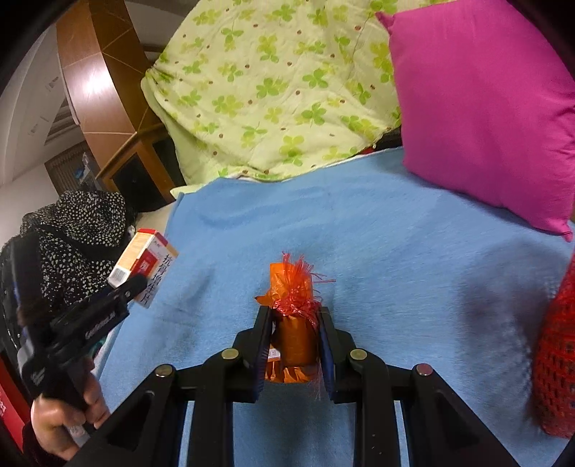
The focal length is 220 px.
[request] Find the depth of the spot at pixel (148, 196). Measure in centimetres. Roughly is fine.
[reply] 94
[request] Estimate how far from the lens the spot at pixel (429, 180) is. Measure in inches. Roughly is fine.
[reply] 14
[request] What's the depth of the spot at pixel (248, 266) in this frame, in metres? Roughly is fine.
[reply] 0.37
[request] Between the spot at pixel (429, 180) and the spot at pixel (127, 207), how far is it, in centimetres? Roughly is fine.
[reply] 107
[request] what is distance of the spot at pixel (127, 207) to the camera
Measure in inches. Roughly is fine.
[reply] 31
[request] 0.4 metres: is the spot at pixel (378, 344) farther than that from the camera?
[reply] Nope
